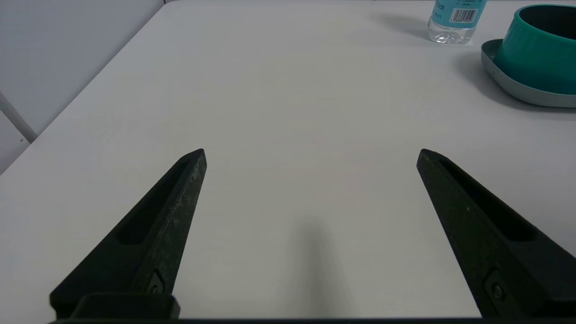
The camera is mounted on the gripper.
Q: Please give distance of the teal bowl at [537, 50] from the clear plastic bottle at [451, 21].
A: 13.3 cm
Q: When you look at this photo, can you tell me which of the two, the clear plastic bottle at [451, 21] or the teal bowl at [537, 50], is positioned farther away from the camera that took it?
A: The clear plastic bottle
